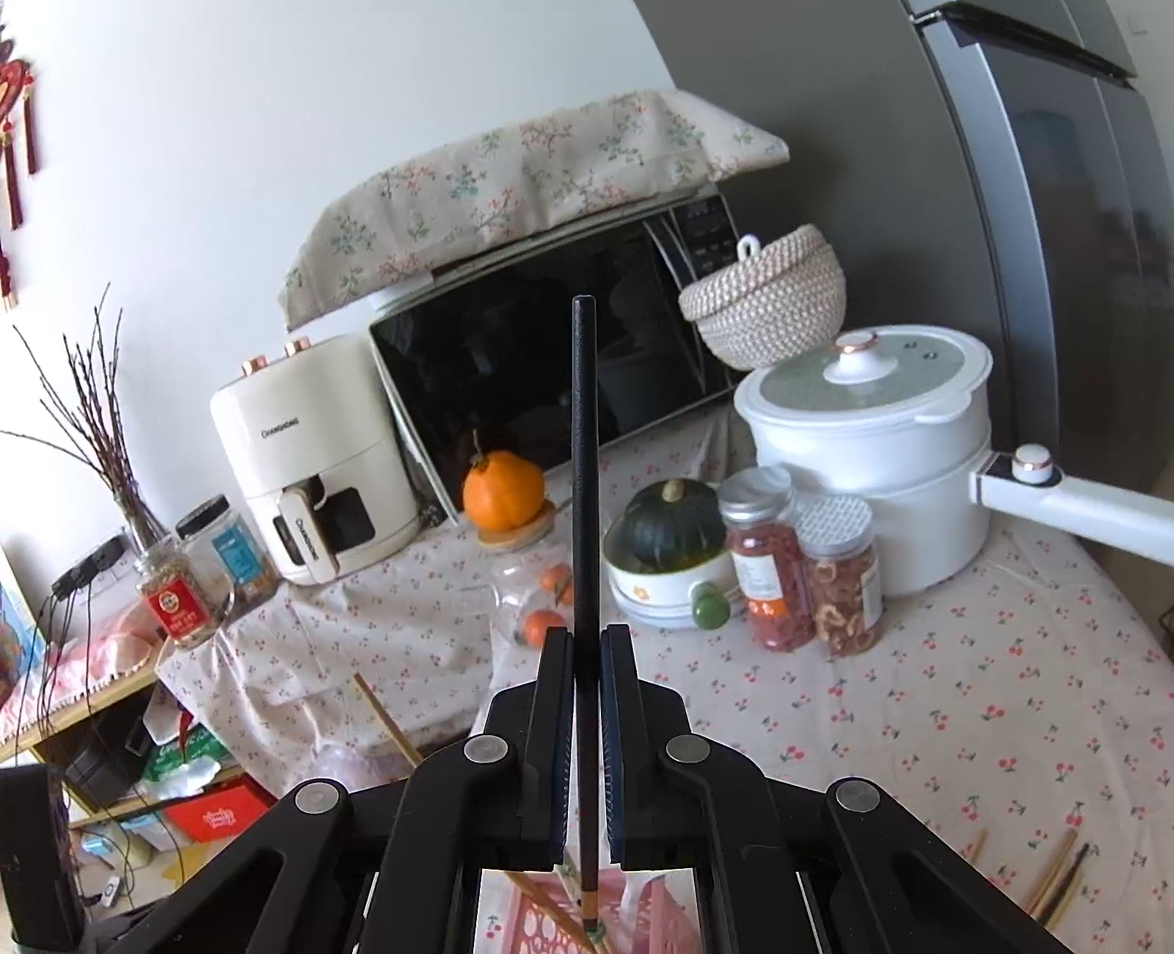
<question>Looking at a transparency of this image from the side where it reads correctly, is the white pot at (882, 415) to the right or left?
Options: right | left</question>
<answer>right</answer>
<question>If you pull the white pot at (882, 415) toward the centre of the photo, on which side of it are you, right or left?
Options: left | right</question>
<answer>left</answer>
